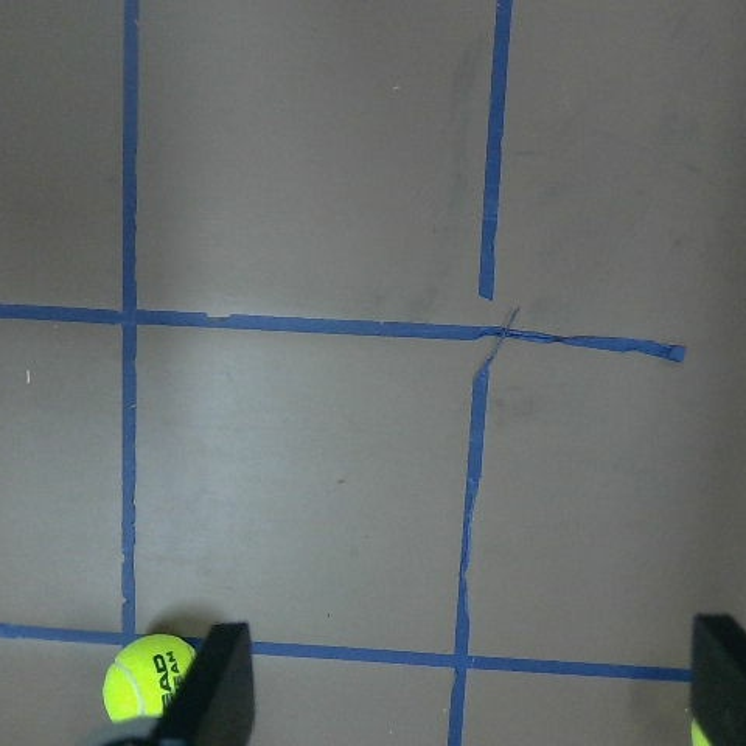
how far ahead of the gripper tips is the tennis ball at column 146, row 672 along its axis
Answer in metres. 0.293
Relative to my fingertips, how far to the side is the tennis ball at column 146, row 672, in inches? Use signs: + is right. -7.4
